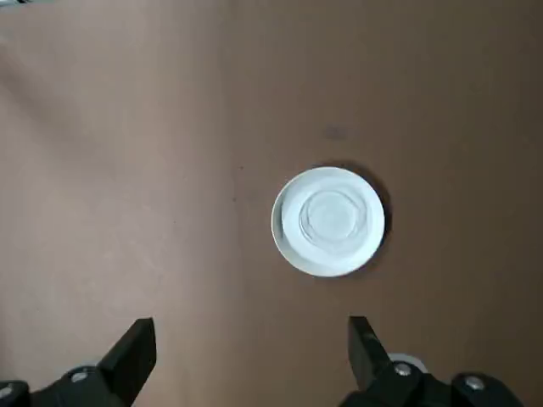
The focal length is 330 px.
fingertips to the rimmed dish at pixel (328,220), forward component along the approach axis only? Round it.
16 in along the approach axis.

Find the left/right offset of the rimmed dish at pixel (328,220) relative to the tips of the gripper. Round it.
Just about 4 in to the right.

